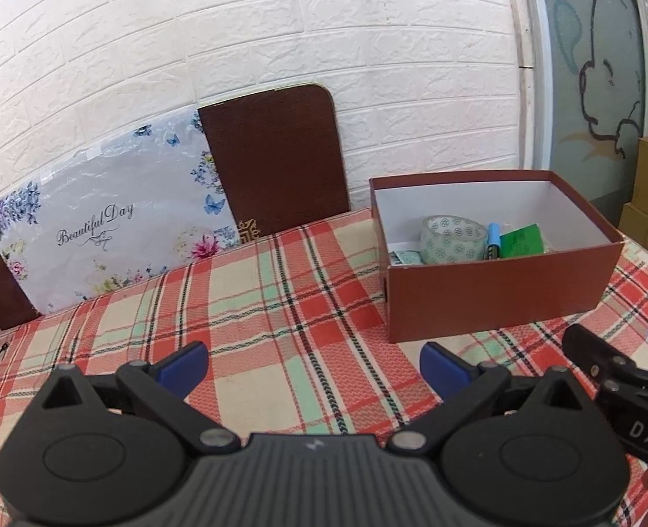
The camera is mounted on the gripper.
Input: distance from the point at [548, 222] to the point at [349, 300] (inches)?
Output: 12.9 in
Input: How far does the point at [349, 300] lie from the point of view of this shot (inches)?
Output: 15.3 in
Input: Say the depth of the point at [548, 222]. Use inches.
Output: 15.8 in
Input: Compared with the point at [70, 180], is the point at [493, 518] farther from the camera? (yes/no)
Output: no
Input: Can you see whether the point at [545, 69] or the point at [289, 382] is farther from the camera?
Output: the point at [545, 69]
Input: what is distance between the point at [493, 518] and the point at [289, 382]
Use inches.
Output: 11.4 in
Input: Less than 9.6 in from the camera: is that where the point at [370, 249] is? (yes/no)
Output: no
